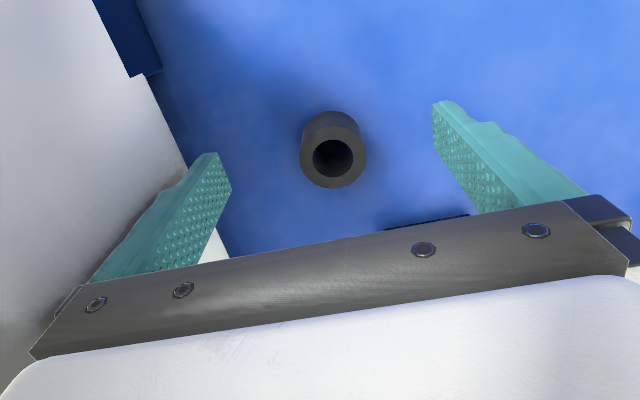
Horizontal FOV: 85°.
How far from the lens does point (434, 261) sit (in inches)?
2.55

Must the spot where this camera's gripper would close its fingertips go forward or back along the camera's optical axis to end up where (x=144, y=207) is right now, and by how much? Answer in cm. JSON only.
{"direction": "back", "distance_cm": 3.3}

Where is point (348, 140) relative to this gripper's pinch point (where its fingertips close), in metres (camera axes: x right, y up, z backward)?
(0.012, 0.004, 0.002)

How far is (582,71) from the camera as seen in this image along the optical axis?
0.622 ft

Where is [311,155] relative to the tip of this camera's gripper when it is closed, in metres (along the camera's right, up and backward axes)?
(-0.007, -0.003, -0.002)

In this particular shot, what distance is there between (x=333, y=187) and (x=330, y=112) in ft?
0.141

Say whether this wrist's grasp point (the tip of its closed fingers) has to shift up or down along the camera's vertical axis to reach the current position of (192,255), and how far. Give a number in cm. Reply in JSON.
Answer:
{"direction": "down", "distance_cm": 4.8}

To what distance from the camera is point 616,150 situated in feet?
0.697

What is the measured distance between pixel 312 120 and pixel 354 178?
0.041 m

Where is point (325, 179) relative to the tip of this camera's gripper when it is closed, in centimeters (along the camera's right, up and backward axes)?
(0.1, -1.5, -1.0)

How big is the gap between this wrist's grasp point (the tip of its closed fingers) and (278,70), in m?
0.051

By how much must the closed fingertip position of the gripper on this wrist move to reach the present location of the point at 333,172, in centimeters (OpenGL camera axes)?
(0.5, -1.1, -1.4)

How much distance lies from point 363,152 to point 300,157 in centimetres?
3.3

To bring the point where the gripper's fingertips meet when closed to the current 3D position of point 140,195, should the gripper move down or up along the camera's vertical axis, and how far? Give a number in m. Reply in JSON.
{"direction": "down", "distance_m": 0.024}

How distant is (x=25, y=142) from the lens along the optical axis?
10.2 centimetres

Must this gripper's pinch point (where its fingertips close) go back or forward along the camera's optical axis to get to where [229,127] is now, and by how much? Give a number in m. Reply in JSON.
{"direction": "forward", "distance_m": 0.024}

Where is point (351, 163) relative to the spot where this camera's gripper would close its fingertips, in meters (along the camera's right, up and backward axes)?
(0.015, -0.006, -0.007)

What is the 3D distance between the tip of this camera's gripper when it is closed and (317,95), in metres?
0.036

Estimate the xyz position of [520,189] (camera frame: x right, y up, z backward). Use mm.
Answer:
(55, 3, -96)

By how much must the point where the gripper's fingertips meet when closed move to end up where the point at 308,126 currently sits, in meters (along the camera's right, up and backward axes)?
(-0.009, 0.015, -0.013)
